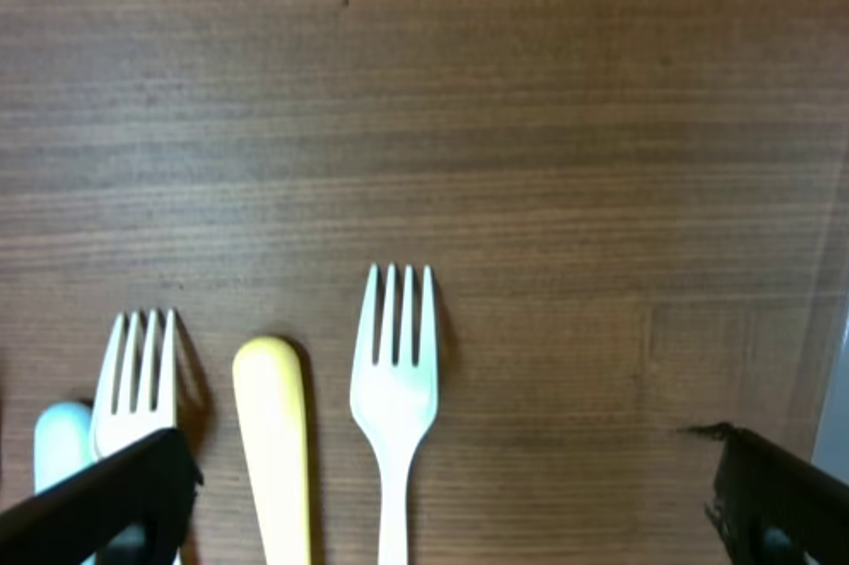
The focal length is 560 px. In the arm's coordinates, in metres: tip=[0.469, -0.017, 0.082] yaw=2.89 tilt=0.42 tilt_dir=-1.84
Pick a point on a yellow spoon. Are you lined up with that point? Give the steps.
Yellow spoon: pixel (265, 361)
Going straight down, the gripper lands at: (453, 348)
Gap right in the image ≈ -0.061 m
Gap up in the image ≈ -0.003 m
Image right, in the arm's axes = (cos(yaw), sin(yaw)) = (cos(2.89), sin(2.89)) = (-0.969, 0.249)
Image up, in the arm's axes = (-sin(yaw), cos(yaw)) = (-0.249, -0.969)
Move = gap right · image right + gap up · image up = -0.061 · (-0.969, 0.249) + (-0.003) · (-0.249, -0.969) = (0.060, -0.012) m
Goal = tip + move = (0.469, -0.017) + (0.060, -0.012) = (0.529, -0.029) m
Length of the move = √(0.060² + (-0.012)²) = 0.061 m
Lined up (within 0.02 m)? 0.061 ≥ 0.02, so no
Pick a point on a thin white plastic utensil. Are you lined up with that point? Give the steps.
Thin white plastic utensil: pixel (395, 386)
Going straight down, the gripper lands at: (453, 348)
Gap right in the image ≈ -0.019 m
Gap up in the image ≈ -0.011 m
Image right, in the arm's axes = (cos(yaw), sin(yaw)) = (cos(2.89), sin(2.89)) = (-0.969, 0.249)
Image up, in the arm's axes = (-sin(yaw), cos(yaw)) = (-0.249, -0.969)
Move = gap right · image right + gap up · image up = -0.019 · (-0.969, 0.249) + (-0.011) · (-0.249, -0.969) = (0.021, 0.006) m
Goal = tip + move = (0.469, -0.017) + (0.021, 0.006) = (0.490, -0.011) m
Length of the move = √(0.021² + 0.006²) = 0.022 m
Lined up (within 0.02 m)? 0.022 ≥ 0.02, so no
